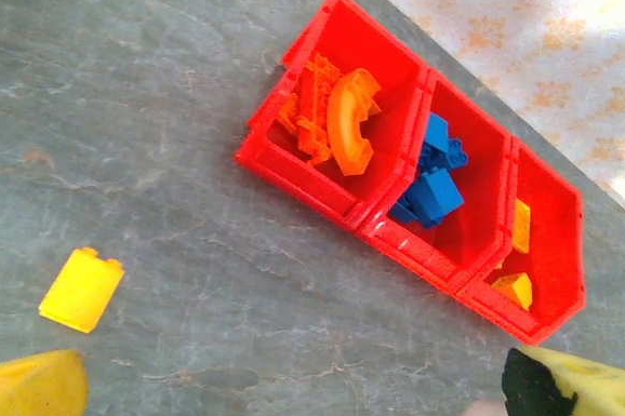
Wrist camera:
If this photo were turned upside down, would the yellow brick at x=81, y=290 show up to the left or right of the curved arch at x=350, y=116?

Right.

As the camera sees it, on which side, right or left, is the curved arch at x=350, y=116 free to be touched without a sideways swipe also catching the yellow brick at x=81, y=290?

Right.

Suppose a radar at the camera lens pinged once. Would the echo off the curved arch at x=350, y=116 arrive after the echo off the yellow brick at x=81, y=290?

Yes.

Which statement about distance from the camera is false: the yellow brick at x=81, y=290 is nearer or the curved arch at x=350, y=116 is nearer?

The curved arch is nearer.

